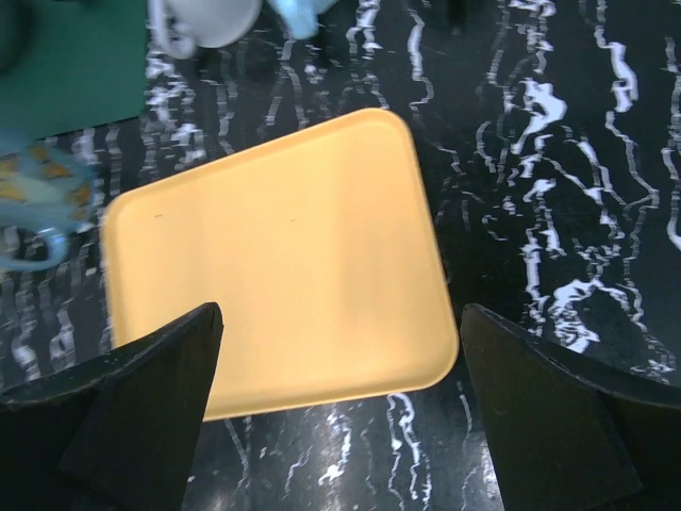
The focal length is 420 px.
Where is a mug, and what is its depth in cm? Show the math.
Pixel: (209, 23)
Edges: (151, 29), (248, 29)
Apparent size = 248 - 151 = 97 px
Physical size ≈ 8.5 cm
Distance = focal length * physical size / apparent size = 420 * 8.5 / 97 = 36.8 cm
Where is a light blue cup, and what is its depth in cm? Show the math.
Pixel: (46, 186)
Edges: (47, 147), (47, 268)
Apparent size = 268 - 147 = 121 px
Physical size ≈ 11.6 cm
Distance = focal length * physical size / apparent size = 420 * 11.6 / 121 = 40.3 cm
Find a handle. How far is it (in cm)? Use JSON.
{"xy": [55, 240], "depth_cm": 41.2}
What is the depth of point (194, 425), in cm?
12.3
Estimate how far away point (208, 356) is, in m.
0.135
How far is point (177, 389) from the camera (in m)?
0.111
